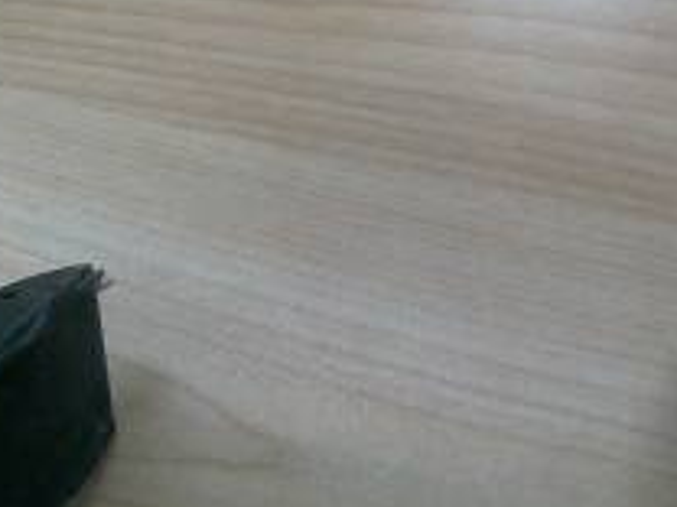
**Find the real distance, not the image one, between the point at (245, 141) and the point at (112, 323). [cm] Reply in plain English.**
The Euclidean distance from the point at (245, 141) to the point at (112, 323) measures 3.7cm.

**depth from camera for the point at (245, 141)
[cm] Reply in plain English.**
The point at (245, 141) is at a depth of 12.1cm.

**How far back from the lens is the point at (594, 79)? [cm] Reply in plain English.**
The z-distance from the camera to the point at (594, 79) is 12.7cm.

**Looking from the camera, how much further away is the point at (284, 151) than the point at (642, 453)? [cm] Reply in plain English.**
Depth-wise, the point at (284, 151) exceeds the point at (642, 453) by 2.4cm.

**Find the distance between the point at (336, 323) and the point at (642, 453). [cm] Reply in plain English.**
The straight-line distance between the point at (336, 323) and the point at (642, 453) is 4.7cm.

